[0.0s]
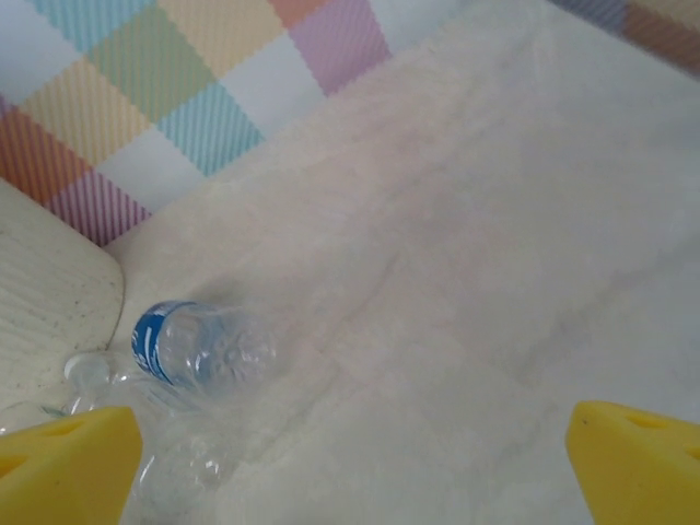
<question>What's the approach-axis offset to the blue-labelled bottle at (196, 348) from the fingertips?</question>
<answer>Roughly 19.6 centimetres.</answer>
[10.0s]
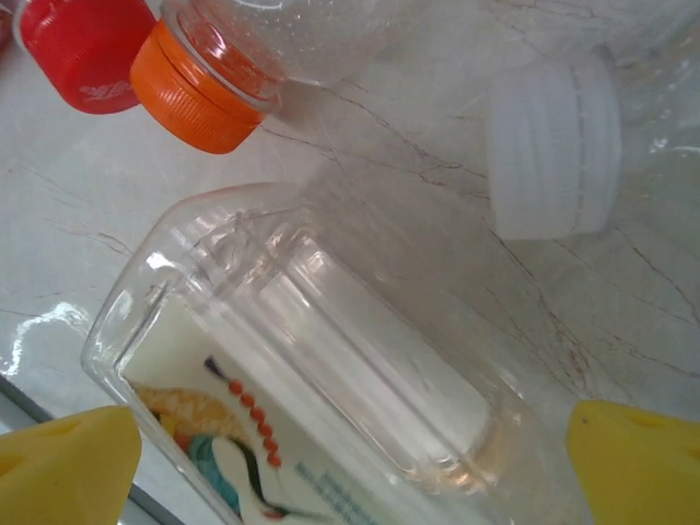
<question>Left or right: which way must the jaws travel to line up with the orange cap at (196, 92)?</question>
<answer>Left, no doubt.</answer>
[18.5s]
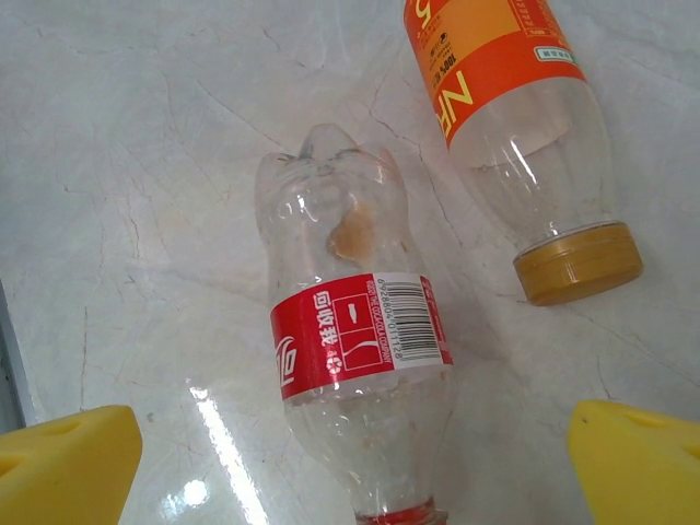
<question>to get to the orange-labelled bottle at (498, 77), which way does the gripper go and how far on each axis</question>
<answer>Travel 5.5 centimetres right, 6.5 centimetres up and 10.5 centimetres forward.</answer>
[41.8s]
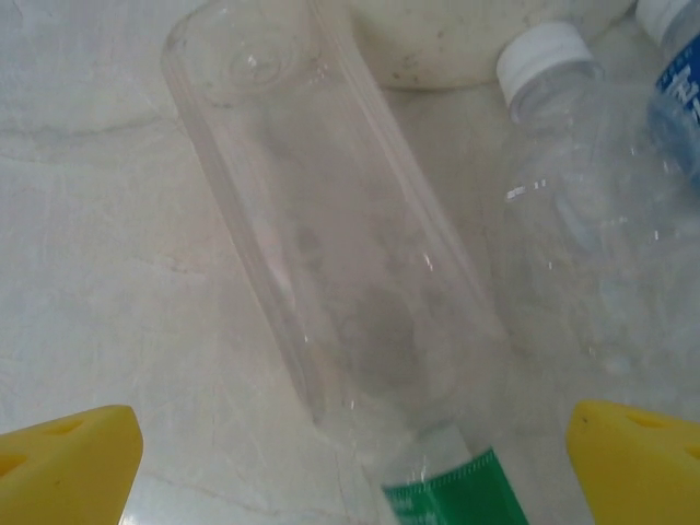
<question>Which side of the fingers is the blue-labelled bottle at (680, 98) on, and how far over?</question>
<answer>Approximately 10.5 centimetres right.</answer>
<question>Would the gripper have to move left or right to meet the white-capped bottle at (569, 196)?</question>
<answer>Right, that's it.</answer>
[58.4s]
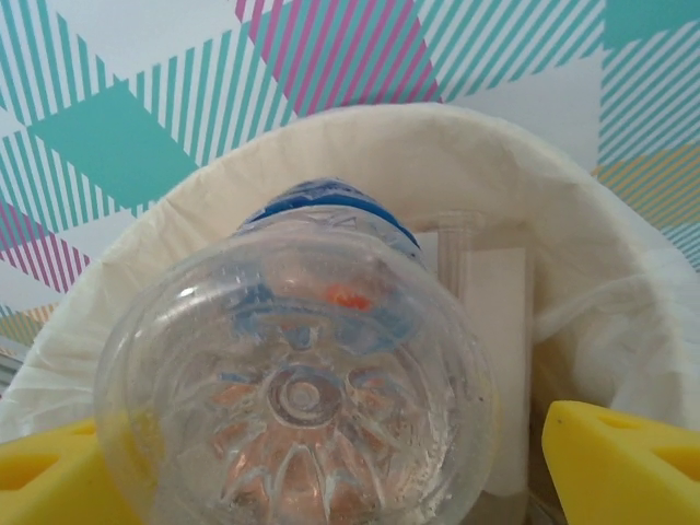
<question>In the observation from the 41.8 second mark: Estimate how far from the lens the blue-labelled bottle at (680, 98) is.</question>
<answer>Approximately 13.6 centimetres.</answer>
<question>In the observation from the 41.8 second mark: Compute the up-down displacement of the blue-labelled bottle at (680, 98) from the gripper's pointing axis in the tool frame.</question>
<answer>I'd say 6.0 centimetres up.</answer>
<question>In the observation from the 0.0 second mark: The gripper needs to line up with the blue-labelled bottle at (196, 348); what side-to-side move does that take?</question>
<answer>Approximately 11.5 centimetres left.</answer>
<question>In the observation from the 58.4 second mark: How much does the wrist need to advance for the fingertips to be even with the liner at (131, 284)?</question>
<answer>14.6 centimetres from the fingertips.</answer>
